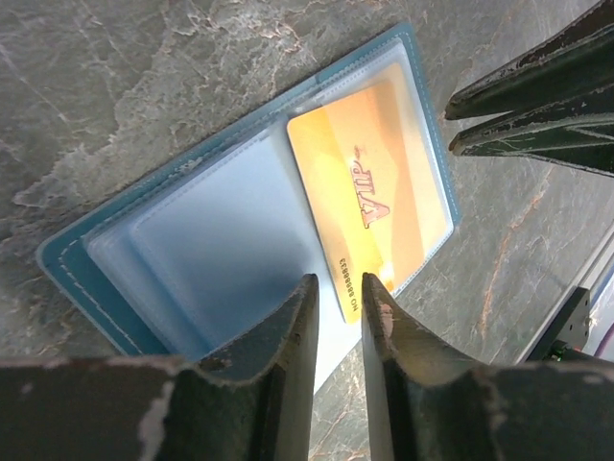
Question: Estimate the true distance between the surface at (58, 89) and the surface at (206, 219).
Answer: Around 5 cm

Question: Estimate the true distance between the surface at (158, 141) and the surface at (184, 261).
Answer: Around 4 cm

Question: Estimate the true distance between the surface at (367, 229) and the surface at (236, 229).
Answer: Around 6 cm

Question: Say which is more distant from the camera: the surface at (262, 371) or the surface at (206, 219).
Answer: The surface at (206, 219)

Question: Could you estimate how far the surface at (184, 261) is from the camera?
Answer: Around 12 cm

